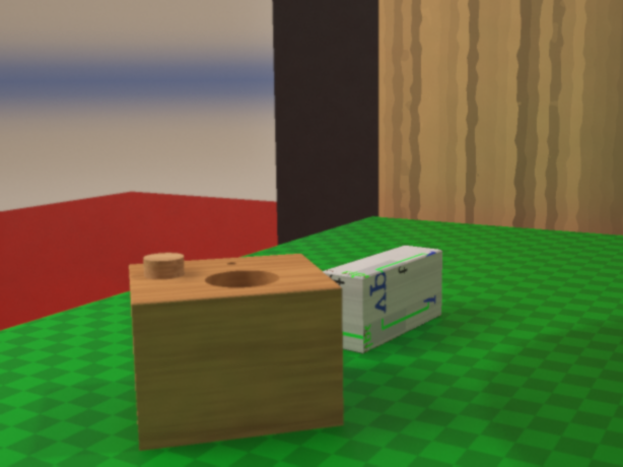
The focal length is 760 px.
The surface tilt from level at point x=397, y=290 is 90°.
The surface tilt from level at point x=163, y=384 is 90°.
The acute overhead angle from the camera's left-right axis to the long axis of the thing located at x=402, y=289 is 53°.
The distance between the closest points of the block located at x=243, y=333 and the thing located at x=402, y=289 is 0.031 m.
